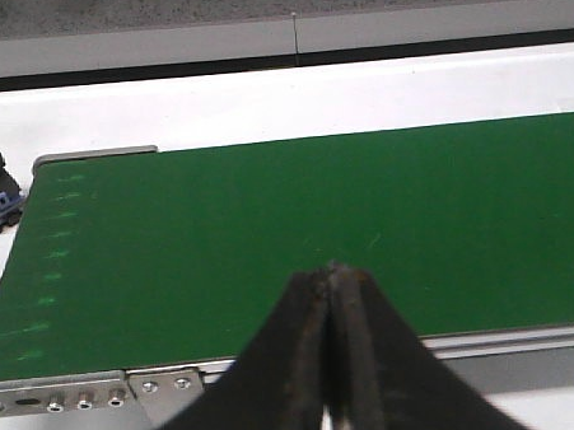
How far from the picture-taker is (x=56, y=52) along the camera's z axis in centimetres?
54.7

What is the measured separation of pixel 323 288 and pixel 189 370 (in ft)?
0.724

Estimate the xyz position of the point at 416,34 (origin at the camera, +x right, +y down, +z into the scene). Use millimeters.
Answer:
(117, -163, 550)

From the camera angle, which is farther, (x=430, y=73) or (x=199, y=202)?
(x=430, y=73)

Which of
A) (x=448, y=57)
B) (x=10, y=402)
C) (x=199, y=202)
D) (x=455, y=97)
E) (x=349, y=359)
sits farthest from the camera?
(x=448, y=57)

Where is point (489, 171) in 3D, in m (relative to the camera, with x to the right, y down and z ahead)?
(0.122, -0.026, 0.370)

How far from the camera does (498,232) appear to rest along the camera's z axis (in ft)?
1.117

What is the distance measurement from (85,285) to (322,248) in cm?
12.8

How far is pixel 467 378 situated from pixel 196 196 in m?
0.190

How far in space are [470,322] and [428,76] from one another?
11.48 inches

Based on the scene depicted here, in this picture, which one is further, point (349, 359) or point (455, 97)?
point (455, 97)

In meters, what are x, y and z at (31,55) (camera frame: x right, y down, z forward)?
(-0.220, -0.138, 0.548)

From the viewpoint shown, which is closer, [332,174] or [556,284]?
[556,284]

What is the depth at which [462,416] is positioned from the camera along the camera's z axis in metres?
0.069

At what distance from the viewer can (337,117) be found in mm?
514

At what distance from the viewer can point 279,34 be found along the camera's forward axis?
0.542m

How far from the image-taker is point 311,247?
1.137ft

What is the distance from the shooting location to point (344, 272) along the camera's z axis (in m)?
0.108

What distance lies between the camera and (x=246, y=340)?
312mm

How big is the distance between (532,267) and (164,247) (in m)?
0.199

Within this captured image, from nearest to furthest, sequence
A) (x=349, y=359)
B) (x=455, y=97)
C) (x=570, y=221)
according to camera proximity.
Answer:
(x=349, y=359)
(x=570, y=221)
(x=455, y=97)

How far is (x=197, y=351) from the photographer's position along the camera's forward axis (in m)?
0.312

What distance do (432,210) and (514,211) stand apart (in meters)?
0.046
